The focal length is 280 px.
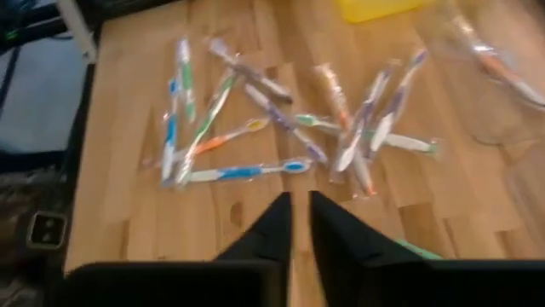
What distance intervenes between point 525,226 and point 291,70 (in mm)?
344

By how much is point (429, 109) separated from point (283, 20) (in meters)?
0.274

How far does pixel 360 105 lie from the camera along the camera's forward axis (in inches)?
14.90

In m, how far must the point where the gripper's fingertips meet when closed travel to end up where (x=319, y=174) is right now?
0.246

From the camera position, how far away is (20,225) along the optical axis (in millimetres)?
345

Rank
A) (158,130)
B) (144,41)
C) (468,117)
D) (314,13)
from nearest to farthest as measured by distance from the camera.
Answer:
(468,117) < (158,130) < (314,13) < (144,41)

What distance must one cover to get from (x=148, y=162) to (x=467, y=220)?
0.419 meters

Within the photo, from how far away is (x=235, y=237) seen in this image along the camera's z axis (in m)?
0.341

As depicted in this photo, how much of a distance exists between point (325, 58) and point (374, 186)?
209 mm

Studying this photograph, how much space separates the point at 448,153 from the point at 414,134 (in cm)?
4.5

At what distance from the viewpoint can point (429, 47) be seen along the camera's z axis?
0.395 metres

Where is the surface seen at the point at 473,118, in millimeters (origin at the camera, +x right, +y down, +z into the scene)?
(246, -44, 344)

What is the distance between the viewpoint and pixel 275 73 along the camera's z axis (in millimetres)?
427

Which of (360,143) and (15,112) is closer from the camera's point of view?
(360,143)

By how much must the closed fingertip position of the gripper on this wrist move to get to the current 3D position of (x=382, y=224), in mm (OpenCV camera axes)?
(109, 64, 206)

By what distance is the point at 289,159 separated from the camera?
1.188 ft

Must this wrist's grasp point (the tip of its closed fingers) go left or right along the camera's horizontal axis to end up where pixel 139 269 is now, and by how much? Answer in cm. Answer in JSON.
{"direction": "left", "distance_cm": 2.8}

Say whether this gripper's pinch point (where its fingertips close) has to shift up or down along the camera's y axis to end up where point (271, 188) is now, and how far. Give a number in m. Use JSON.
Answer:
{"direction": "down", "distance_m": 0.028}

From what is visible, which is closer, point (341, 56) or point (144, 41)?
point (341, 56)

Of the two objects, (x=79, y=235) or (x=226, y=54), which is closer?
(x=79, y=235)

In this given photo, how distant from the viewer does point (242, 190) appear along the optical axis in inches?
14.27

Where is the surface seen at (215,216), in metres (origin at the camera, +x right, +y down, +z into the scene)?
(-0.082, 0.082, 0.356)

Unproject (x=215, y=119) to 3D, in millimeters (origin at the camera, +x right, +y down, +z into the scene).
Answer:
(-95, -50, 413)

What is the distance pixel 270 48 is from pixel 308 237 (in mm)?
301

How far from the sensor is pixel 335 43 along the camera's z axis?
42.8cm

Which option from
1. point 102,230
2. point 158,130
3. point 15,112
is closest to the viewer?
point 102,230

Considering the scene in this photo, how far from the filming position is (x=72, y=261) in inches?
14.53
